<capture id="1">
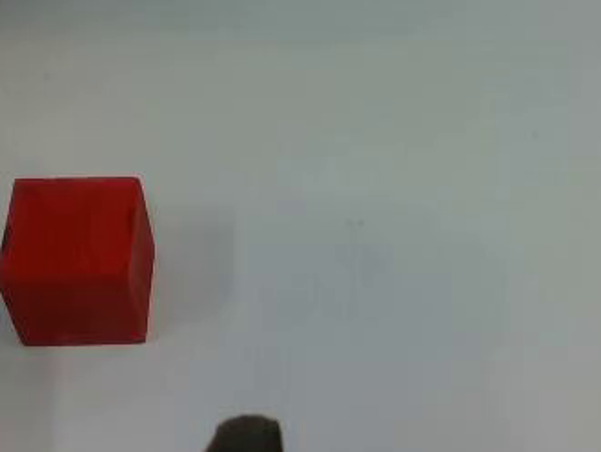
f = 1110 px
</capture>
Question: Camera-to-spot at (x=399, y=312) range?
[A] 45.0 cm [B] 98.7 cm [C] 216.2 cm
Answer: A

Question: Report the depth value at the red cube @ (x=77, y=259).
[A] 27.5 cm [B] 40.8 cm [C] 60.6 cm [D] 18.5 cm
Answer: B

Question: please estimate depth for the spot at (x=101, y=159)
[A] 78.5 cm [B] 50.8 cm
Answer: B

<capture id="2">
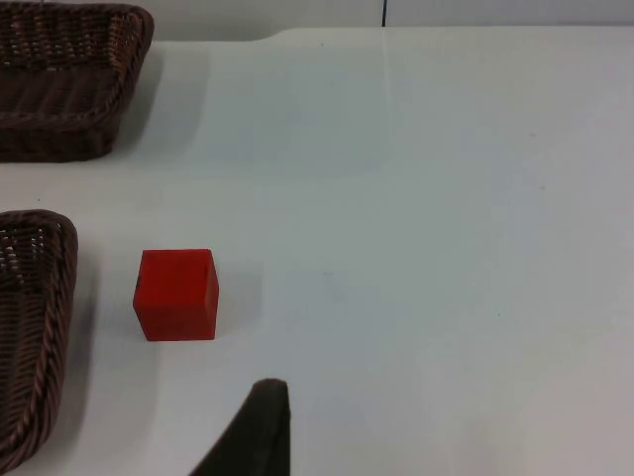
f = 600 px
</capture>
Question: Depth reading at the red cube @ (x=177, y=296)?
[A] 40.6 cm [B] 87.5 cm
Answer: A

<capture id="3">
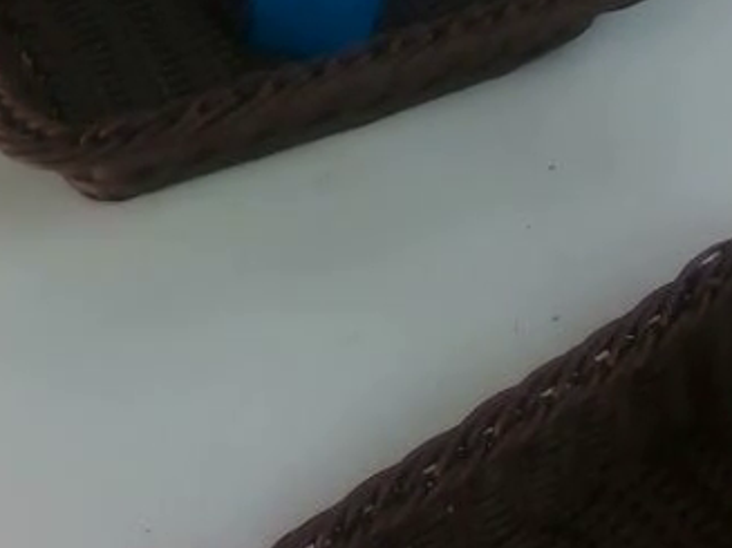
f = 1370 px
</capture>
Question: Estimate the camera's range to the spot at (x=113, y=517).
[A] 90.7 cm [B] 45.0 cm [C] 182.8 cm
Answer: B

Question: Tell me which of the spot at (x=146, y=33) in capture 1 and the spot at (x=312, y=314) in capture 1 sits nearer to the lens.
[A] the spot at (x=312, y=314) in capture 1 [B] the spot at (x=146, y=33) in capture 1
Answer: A

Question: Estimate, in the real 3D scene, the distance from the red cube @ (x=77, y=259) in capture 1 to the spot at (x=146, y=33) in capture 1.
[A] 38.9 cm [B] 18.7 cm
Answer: B

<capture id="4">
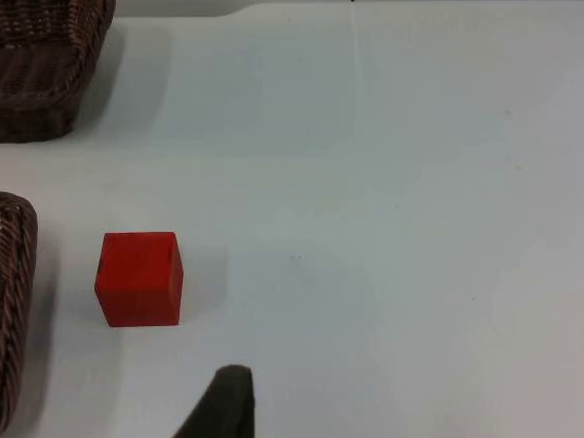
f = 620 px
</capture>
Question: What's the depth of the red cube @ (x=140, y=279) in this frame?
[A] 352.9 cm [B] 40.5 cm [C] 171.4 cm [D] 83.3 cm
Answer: B

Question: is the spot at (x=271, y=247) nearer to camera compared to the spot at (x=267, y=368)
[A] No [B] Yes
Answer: A

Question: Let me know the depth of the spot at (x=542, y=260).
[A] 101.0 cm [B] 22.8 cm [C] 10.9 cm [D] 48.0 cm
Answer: D

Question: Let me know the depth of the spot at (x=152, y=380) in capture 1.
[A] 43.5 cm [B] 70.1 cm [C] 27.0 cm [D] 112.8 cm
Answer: A

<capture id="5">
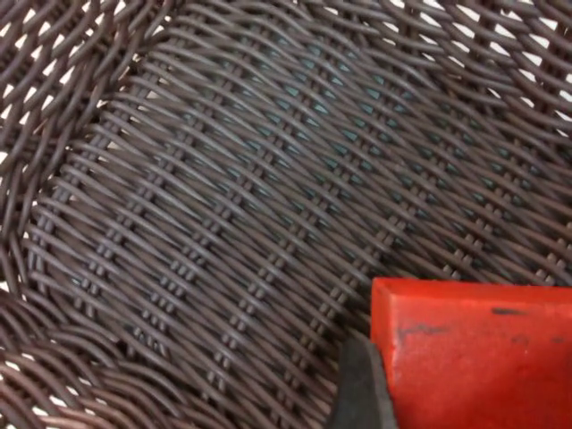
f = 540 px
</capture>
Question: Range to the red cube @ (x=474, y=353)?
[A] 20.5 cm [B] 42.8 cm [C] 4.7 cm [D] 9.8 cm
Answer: D

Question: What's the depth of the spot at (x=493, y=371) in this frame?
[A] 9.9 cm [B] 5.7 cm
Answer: A

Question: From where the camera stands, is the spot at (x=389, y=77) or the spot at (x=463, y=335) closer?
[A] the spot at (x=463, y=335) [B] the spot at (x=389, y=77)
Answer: A

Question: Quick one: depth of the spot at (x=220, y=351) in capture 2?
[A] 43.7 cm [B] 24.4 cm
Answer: A

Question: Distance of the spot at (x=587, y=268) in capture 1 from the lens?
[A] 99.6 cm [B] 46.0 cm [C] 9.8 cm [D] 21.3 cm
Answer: B

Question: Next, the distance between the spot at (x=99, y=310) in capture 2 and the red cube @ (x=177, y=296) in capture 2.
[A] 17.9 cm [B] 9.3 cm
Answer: B

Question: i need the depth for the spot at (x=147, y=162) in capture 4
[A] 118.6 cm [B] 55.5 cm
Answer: B

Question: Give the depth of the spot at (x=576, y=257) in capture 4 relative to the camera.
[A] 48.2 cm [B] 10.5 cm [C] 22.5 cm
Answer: A

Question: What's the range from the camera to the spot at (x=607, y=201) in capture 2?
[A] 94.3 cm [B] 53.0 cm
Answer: B

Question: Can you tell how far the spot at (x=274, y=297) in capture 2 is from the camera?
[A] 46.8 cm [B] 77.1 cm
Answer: A

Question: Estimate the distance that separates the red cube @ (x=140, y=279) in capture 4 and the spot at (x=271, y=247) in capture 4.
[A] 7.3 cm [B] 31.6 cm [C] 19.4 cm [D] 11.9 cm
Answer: D

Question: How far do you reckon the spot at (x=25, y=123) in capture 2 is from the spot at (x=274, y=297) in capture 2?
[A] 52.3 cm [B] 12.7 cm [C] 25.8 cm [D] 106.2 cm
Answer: C

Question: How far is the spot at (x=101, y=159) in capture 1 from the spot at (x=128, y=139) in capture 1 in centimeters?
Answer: 1.7 cm

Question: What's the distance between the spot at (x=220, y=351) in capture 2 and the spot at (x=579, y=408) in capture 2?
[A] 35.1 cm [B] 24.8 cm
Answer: B

